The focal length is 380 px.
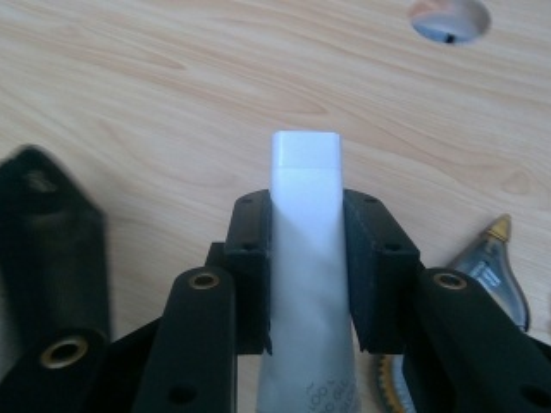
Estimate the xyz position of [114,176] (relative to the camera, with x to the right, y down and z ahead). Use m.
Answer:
(-0.090, -0.017, 0.208)

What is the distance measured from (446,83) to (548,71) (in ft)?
0.190

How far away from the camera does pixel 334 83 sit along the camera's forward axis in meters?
0.225

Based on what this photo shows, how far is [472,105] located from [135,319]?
210mm

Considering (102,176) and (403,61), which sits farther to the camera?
(403,61)

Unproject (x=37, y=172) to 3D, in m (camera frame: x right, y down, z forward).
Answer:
(-0.094, -0.013, 0.145)

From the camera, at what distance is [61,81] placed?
245 millimetres

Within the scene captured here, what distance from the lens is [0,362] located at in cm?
16.8

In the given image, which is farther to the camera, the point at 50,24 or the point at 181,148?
the point at 50,24

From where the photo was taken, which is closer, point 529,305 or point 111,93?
point 529,305

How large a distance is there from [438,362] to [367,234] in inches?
1.13

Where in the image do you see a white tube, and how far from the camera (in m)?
(303,250), 0.095 m

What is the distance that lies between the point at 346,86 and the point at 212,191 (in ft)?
0.335

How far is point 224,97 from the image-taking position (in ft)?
0.747

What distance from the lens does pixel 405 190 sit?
0.191 metres

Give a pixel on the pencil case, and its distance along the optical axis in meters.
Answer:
(50,250), 0.136 meters

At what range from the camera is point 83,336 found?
0.200 feet

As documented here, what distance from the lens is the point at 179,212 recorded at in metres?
0.195

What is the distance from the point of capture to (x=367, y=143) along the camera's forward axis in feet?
0.671
